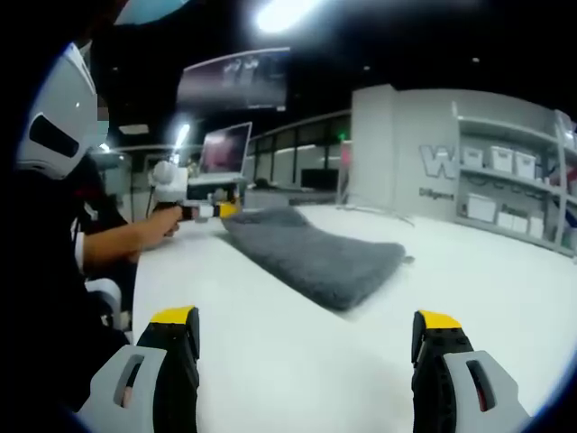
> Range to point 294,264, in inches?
Roughly 9.4 in
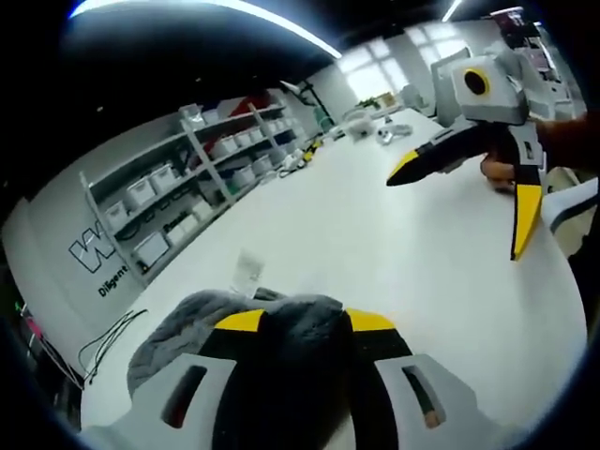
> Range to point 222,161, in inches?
Roughly 115.8 in
